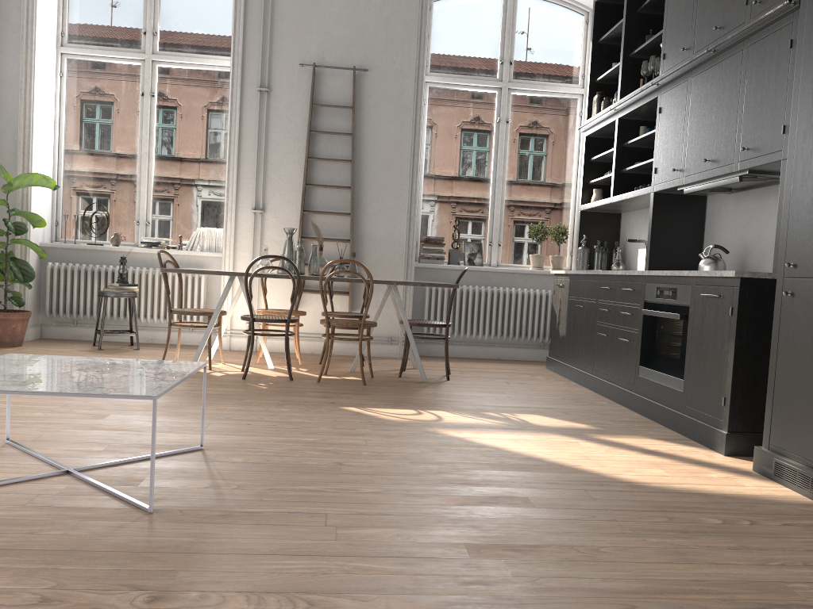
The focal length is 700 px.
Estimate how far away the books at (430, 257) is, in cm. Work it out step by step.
Edges: (419, 257), (445, 257)
Actual size ~ 26.9 cm
Size in pixels = 445 - 419 = 26 px
Depth = focal length * actual size / size in pixels = 700 * 26.9 / 26 = 724.2 cm
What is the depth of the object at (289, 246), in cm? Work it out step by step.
Edges: (289, 227), (288, 260)
Actual size ~ 27.5 cm
Size in pixels = sqrt((289 - 288)**2 + (260 - 227)**2) = 33 px
Depth = focal length * actual size / size in pixels = 700 * 27.5 / 33 = 583.3 cm
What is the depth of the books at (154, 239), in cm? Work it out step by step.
Edges: (140, 239), (171, 239)
Actual size ~ 31.4 cm
Size in pixels = 171 - 140 = 31 px
Depth = focal length * actual size / size in pixels = 700 * 31.4 / 31 = 709.0 cm
